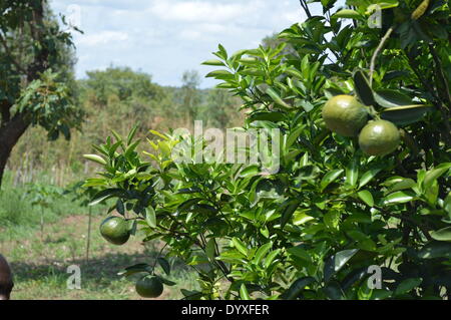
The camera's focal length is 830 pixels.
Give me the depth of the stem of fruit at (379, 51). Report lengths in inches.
It's roughly 52.8 inches from the lens.
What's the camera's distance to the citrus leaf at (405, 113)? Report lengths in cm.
I'd estimate 128.9 centimetres.
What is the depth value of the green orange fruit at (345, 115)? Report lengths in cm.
The green orange fruit at (345, 115) sits about 124.0 centimetres away.
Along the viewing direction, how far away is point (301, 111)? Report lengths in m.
Point (301, 111) sits about 1.495 metres away.
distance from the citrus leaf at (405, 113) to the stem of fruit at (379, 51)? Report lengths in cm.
Estimated: 12.0 centimetres.
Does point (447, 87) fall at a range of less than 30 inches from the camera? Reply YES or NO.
NO
